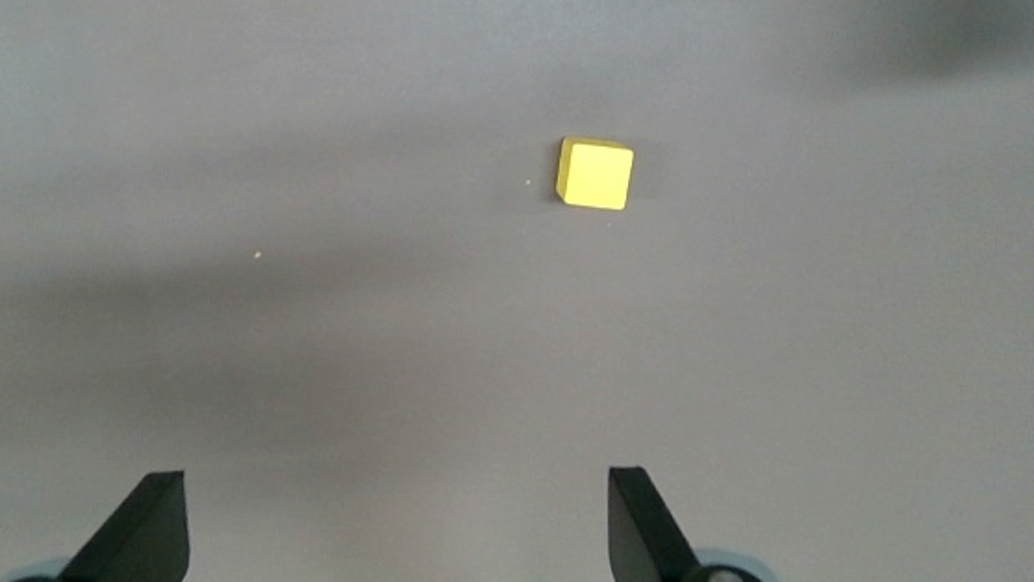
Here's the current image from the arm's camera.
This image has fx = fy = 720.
depth reading for the yellow block at (595,167) (centimetres) = 59
width (the yellow block at (595,167)) (centimetres) = 6
